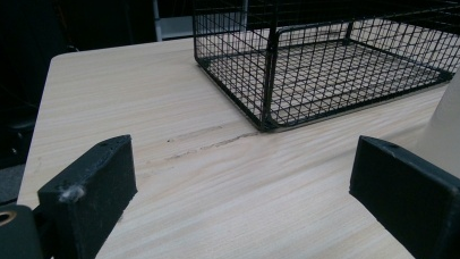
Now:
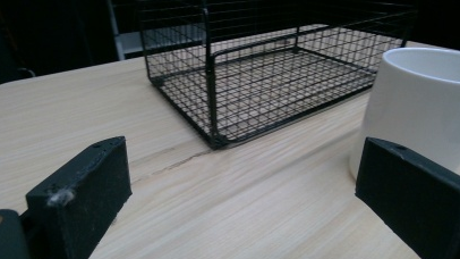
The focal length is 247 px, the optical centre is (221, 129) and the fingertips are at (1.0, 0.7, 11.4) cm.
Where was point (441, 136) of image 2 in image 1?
out of view
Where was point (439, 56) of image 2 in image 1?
out of view
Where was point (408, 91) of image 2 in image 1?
out of view
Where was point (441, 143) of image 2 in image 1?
out of view
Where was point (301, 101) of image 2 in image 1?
[354, 93]
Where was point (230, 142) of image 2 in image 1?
[279, 126]
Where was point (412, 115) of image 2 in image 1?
out of view
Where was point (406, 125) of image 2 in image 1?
out of view
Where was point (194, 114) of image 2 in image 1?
[243, 95]
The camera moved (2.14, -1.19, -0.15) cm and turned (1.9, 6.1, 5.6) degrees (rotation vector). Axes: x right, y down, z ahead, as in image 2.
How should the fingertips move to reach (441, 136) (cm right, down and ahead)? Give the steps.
In image 1: out of view, so can't triangulate
Estimated depth ≈ 14.7 cm
Right of the camera ≈ 13.3 cm
Down from the camera ≈ 0.4 cm
Offset = (right, down, depth) − fingertips = (13.3, 0.4, 14.7) − (1.0, 0.7, 11.4) = (12.3, -0.3, 3.3) cm
Between the fingers? no
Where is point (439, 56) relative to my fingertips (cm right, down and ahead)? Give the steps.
In image 1: out of view, so can't triangulate
Estimated depth ≈ 18.3 cm
Right of the camera ≈ 16.3 cm
Down from the camera ≈ -5.5 cm
Offset = (right, down, depth) − fingertips = (16.3, -5.5, 18.3) − (1.0, 0.7, 11.4) = (15.3, -6.2, 6.9) cm
Between the fingers? no
